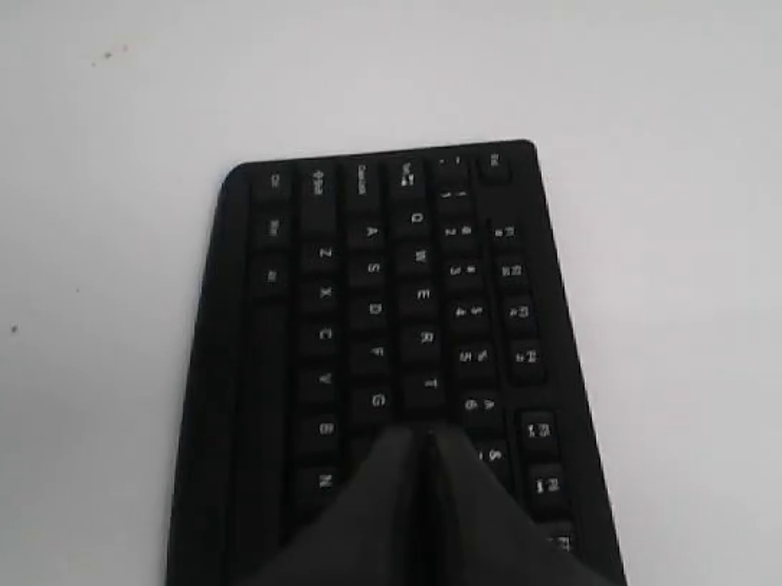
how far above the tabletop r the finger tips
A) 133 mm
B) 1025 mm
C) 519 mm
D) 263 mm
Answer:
A) 133 mm
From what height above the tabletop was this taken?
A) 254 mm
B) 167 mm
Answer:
A) 254 mm
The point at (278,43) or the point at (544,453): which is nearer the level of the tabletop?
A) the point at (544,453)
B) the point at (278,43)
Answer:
B) the point at (278,43)
